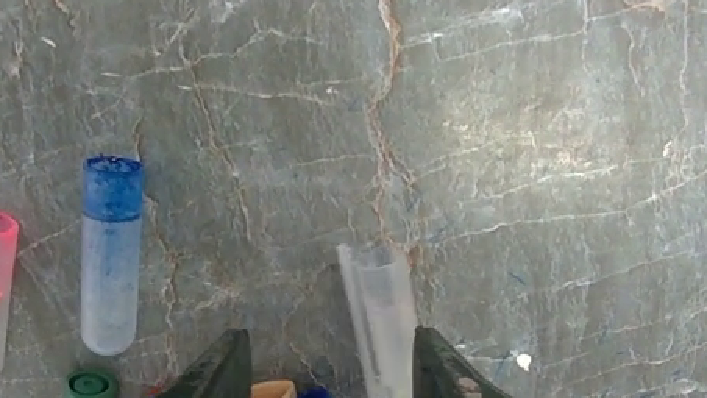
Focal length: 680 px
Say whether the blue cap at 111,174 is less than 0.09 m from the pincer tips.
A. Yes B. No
A

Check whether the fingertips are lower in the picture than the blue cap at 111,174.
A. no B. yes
B

